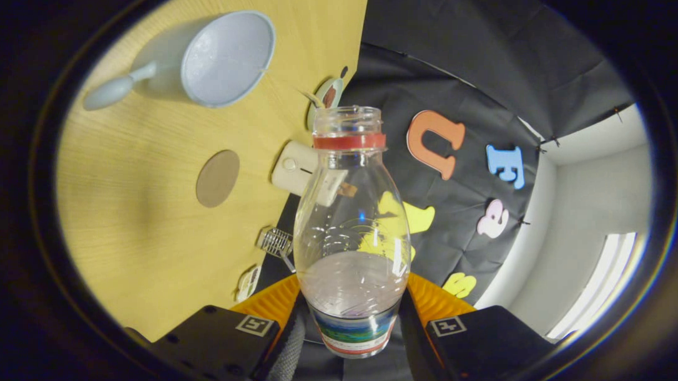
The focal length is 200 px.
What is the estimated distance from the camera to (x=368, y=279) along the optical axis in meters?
0.089

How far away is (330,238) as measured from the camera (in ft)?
0.299

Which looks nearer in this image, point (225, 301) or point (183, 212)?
point (183, 212)

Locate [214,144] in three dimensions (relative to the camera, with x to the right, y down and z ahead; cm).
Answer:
(-21.2, -8.9, 29.3)

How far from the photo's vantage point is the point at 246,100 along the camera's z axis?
0.310m

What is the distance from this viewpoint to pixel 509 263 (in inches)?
41.45

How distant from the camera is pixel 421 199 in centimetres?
88.5

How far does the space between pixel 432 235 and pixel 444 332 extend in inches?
37.96

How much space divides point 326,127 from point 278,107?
16.34 inches

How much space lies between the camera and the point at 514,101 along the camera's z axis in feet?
2.455

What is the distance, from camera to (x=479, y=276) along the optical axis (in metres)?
0.969

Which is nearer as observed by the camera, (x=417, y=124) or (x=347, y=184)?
(x=347, y=184)

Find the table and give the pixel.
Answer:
[135, 222]

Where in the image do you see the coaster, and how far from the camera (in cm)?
(218,178), 34.0 cm

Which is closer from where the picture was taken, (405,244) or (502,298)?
(405,244)

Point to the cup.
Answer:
[227,58]

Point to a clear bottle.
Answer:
[353, 222]

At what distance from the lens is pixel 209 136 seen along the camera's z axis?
0.271 metres

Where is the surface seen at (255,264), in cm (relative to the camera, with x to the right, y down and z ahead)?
(-32.4, 32.0, 69.3)

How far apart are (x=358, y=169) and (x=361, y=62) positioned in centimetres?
103.4

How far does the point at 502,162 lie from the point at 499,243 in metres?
0.590
